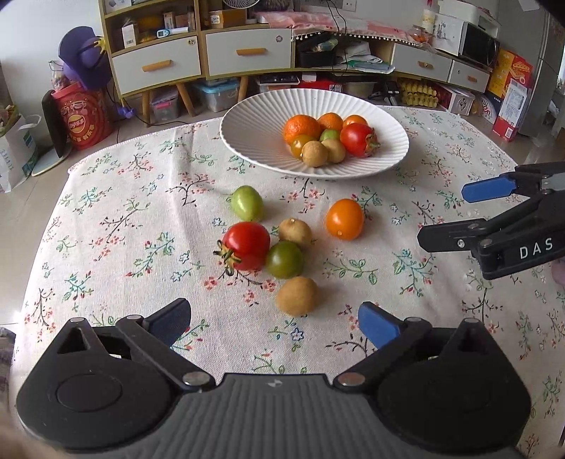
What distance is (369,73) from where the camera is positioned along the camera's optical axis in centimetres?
106.1

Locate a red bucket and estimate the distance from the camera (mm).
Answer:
[85,117], 862 mm

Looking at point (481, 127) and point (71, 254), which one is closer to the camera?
point (71, 254)

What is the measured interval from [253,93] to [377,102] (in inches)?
25.92

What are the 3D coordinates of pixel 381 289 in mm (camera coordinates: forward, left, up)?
(188, -82, -37)

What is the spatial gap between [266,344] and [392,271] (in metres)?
0.115

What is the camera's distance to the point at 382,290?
0.615ft

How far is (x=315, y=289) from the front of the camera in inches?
6.65

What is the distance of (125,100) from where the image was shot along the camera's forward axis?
0.917 metres

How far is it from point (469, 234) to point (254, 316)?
146mm

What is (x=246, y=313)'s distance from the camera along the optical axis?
0.178 metres

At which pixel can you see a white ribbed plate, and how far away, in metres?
(254, 141), 0.268 metres

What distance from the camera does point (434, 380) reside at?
0.052 meters

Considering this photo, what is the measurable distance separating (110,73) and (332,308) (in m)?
1.277

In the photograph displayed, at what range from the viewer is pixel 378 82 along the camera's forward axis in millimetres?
1134

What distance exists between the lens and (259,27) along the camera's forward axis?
0.797m

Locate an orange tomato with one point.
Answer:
(344,219)

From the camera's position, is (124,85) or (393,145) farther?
(124,85)

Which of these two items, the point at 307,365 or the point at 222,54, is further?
the point at 222,54

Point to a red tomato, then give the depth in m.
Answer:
(358, 139), 0.234 m

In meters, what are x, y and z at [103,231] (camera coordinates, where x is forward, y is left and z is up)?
(0.225, 0.172, 0.010)
